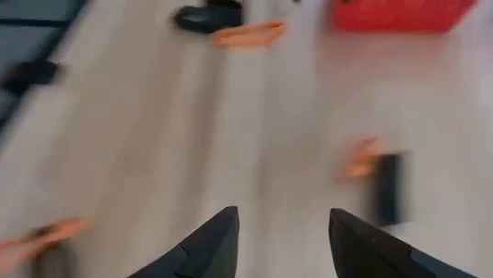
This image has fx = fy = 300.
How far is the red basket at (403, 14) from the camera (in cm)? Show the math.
True size ≈ 12.8 cm
Opposite edges: (332, 16), (461, 16)
Apparent size = 461 - 332 = 129 px
Depth = focal length × true size / apparent size = 300 × 12.8 / 129 = 29.8 cm
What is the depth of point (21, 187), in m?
0.225
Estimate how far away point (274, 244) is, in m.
0.203
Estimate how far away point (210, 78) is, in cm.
28.8
